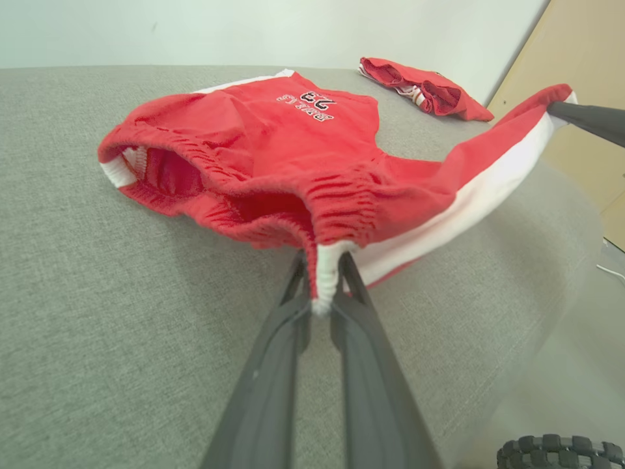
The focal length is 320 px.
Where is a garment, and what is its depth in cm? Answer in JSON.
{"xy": [436, 95], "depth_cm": 46.5}
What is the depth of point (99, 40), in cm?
46.0
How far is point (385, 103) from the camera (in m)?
0.464
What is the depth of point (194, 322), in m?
0.168
